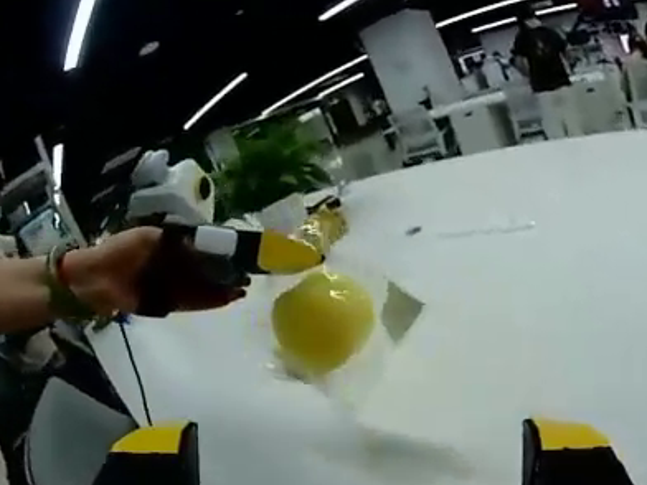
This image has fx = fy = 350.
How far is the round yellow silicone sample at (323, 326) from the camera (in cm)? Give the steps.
Physical size: about 7.4 cm
Endpoints: (293, 285), (349, 361)
Size in pixels = sqrt((349 - 293)^2 + (361 - 285)^2) = 94 px
Depth = focal length * physical size / size in pixels = 350 * 7.4 / 94 = 27.6 cm
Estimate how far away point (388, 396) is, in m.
0.34
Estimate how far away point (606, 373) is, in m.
0.24
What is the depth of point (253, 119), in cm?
563.2
